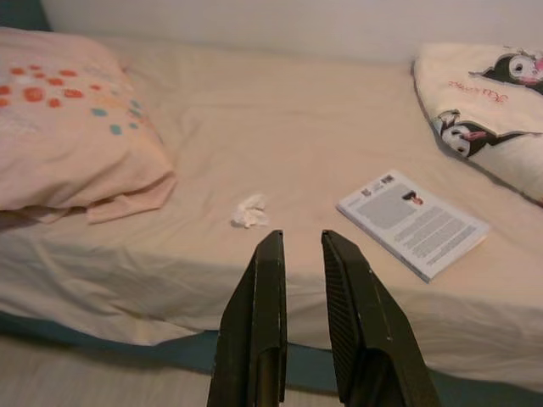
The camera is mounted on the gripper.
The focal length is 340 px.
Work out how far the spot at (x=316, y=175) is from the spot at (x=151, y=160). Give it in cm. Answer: My estimate is 31cm.
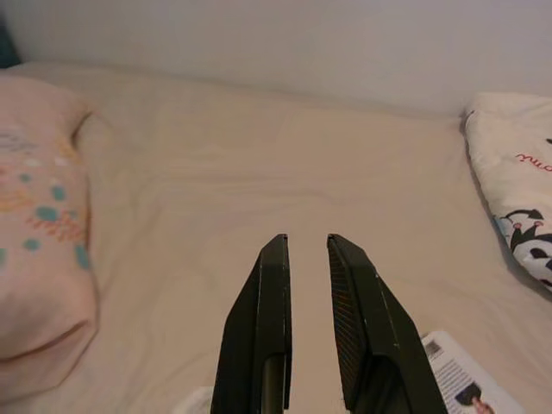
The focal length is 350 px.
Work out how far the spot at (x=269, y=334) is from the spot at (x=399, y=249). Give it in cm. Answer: My estimate is 50cm.
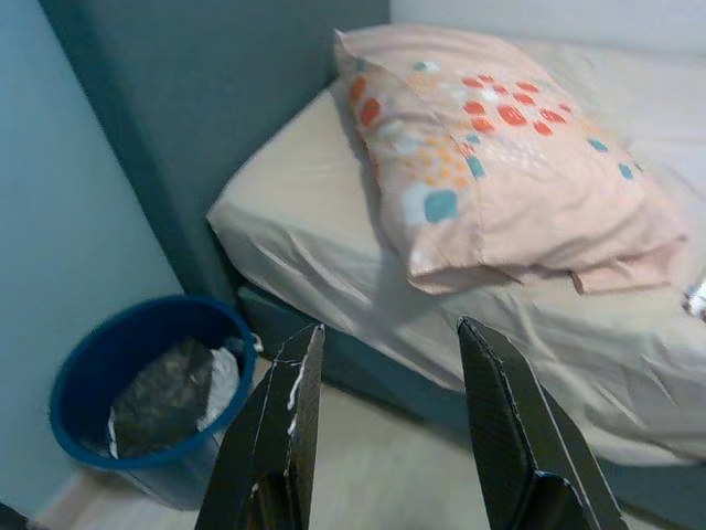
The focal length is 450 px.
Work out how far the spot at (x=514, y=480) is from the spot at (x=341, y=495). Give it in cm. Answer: My estimate is 85cm.
